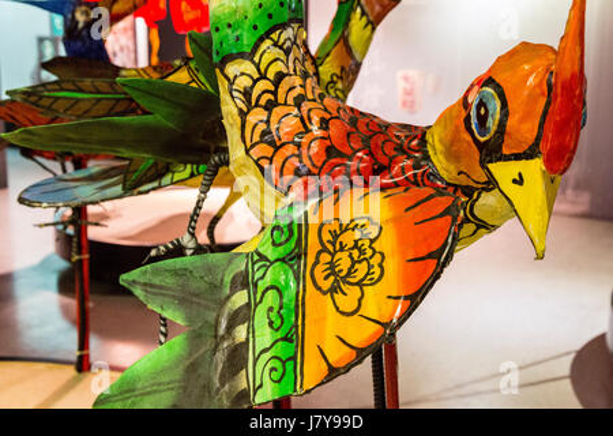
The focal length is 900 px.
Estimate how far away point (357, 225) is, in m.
1.19
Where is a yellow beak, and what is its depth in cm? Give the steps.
Position in the image: (527, 195)
Edges: (514, 161), (544, 256)
Size in the image = sqrt((544 - 514)**2 + (256 - 161)**2) = 100 px
Physical size ~ 13.0 cm
Depth = focal length * physical size / size in the image = 900 * 13.0 / 100 = 117.0 cm
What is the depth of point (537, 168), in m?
1.17
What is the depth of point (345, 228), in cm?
119.0
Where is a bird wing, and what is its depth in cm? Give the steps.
Position in the image: (293, 300)
Edges: (97, 401), (459, 213)
Size in the image = sqrt((459 - 97)**2 + (401 - 213)**2) = 408 px
Physical size ~ 54.0 cm
Depth = focal length * physical size / size in the image = 900 * 54.0 / 408 = 119.1 cm
